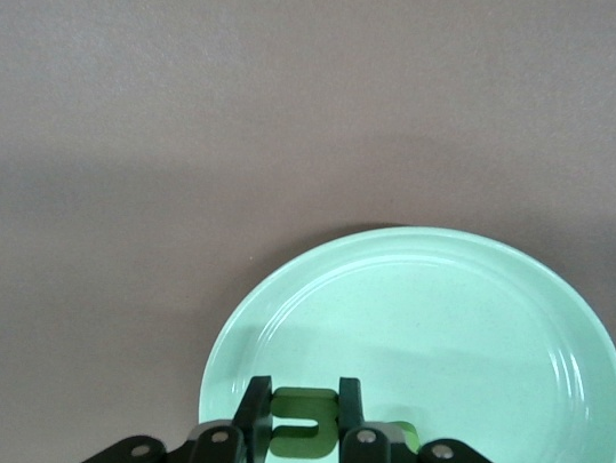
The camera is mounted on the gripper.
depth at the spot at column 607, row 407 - 19.0 centimeters.
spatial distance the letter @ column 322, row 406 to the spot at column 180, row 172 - 13.0 centimeters.
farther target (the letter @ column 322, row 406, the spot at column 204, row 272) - The spot at column 204, row 272.
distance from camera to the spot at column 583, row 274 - 20.2 centimeters.
